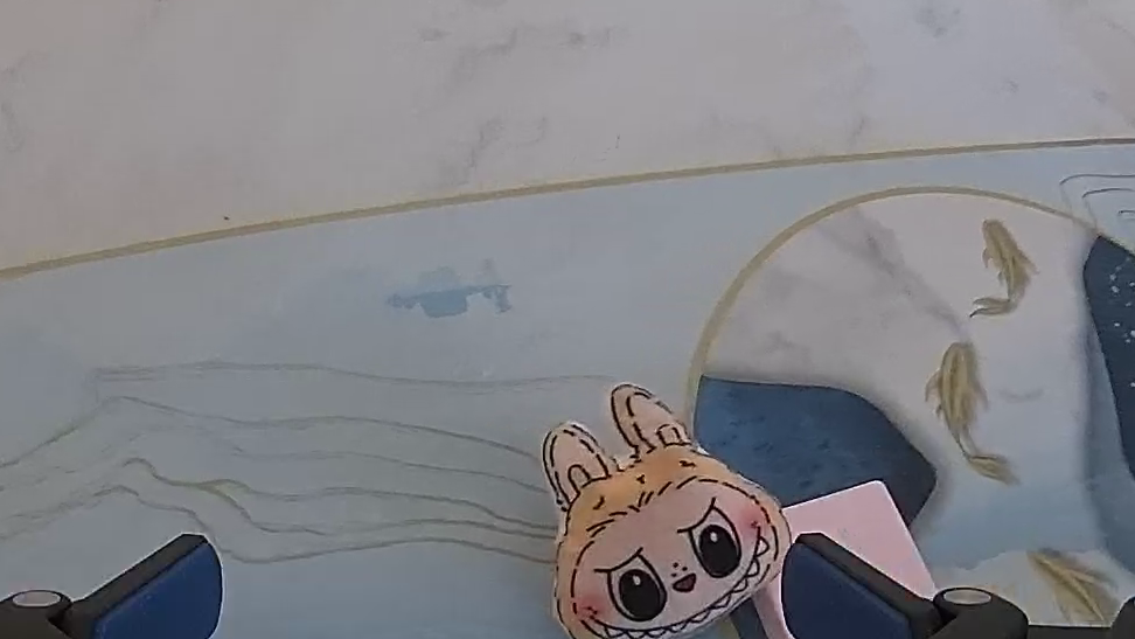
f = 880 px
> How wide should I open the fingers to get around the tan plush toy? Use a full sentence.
The tan plush toy has a width of 44 mm.
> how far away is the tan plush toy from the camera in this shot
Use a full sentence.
In camera coordinates, the tan plush toy has a depth of 178 mm.
